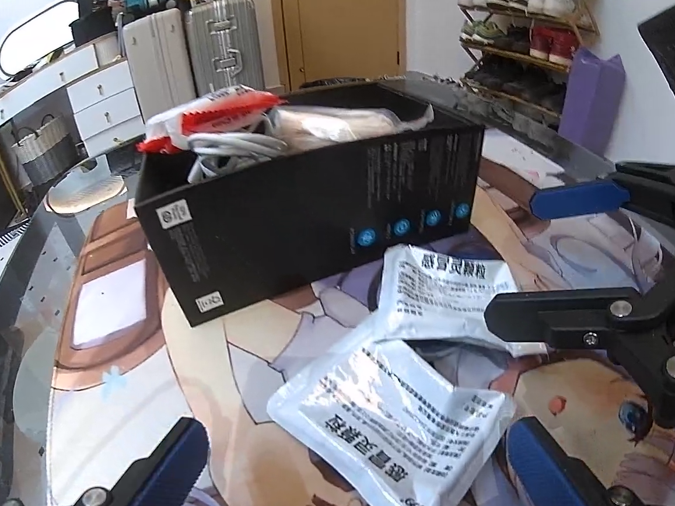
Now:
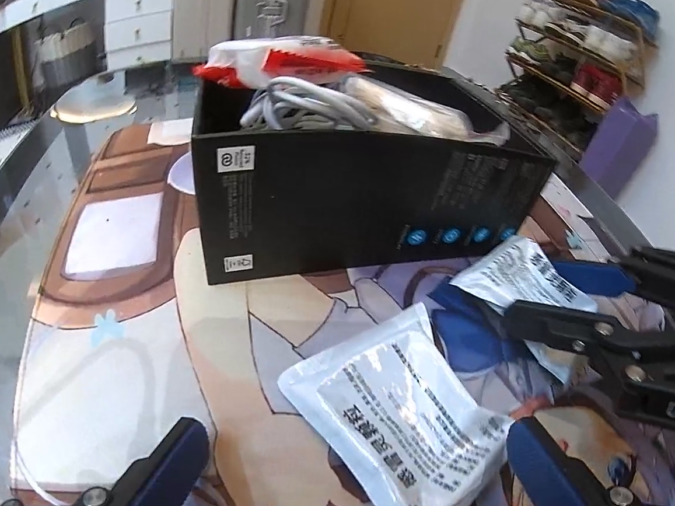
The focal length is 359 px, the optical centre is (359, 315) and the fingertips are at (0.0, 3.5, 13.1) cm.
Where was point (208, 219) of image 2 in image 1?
[172, 270]
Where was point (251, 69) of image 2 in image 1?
[176, 134]
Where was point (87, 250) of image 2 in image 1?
[89, 321]
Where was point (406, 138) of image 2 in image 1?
[319, 151]
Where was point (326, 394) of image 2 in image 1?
[308, 410]
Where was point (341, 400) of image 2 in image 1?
[322, 413]
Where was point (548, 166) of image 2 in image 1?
[476, 133]
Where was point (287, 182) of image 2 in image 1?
[225, 222]
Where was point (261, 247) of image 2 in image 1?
[224, 283]
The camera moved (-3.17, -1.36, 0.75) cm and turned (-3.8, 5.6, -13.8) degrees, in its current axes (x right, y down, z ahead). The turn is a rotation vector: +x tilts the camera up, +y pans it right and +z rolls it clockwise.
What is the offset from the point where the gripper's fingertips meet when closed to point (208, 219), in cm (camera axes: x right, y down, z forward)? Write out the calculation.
In image 1: (172, 270)
Lens distortion: too large to triangulate
Estimated depth ≈ 12.4 cm
Right of the camera ≈ -5.7 cm
Down from the camera ≈ -3.7 cm
From the fingertips = (right, down, depth) - fingertips = (-5.7, -3.7, 12.4) - (0.0, 3.5, 13.1) = (-5.7, -7.2, -0.7) cm
Between the fingers? no
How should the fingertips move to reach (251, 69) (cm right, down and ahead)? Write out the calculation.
In image 1: (176, 134)
Lens distortion: too large to triangulate
Estimated depth ≈ 12.0 cm
Right of the camera ≈ -4.6 cm
Down from the camera ≈ -10.4 cm
From the fingertips = (right, down, depth) - fingertips = (-4.6, -10.4, 12.0) - (0.0, 3.5, 13.1) = (-4.6, -13.9, -1.1) cm
Between the fingers? no
